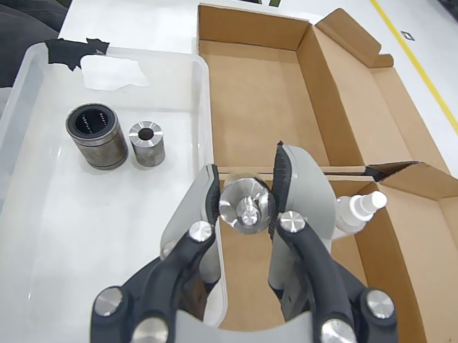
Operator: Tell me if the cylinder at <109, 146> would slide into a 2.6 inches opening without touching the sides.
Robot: Yes.
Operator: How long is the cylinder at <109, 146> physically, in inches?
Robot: 3.2
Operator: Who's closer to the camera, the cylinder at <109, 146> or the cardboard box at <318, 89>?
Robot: cylinder
